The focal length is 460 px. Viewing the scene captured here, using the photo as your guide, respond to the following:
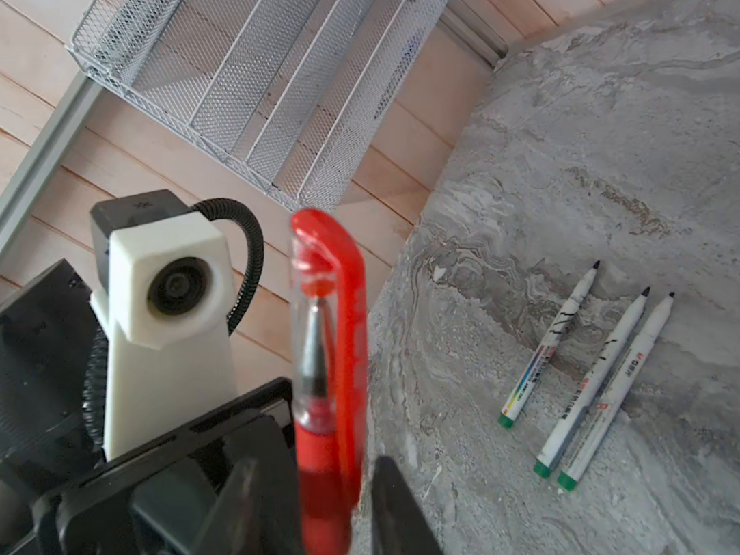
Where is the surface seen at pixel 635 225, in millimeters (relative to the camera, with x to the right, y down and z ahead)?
(194, -39, 363)

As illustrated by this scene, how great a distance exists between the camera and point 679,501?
27.3 centimetres

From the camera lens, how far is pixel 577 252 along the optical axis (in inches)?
15.57

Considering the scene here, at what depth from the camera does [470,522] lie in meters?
0.368

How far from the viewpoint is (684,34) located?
40.1 cm

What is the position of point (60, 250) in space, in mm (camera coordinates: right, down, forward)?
(-376, -30, 514)

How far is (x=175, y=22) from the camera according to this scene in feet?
1.513

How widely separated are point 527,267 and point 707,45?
0.213 m

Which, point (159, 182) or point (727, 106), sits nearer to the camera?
point (727, 106)

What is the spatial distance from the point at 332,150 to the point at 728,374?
15.10 inches

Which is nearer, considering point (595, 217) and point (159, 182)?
point (595, 217)

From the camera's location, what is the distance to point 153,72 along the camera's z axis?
45.8 cm

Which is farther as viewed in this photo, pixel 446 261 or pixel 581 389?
pixel 446 261

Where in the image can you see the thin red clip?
(355, 358)

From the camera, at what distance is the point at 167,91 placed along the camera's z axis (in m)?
0.470

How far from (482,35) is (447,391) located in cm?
48.3

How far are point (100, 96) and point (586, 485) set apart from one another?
579 millimetres

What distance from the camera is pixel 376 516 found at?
81mm
